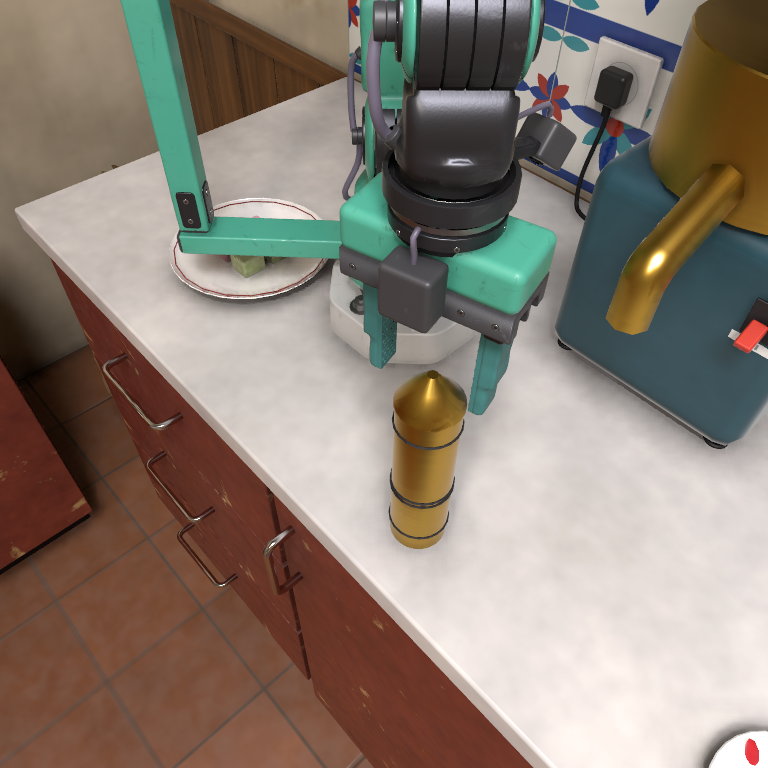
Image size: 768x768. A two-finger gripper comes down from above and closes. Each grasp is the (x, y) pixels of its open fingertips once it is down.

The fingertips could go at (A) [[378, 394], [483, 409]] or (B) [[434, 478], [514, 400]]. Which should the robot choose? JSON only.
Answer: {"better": "A", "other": "misses"}

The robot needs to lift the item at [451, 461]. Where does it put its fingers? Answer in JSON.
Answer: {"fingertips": [[378, 407], [481, 413]]}

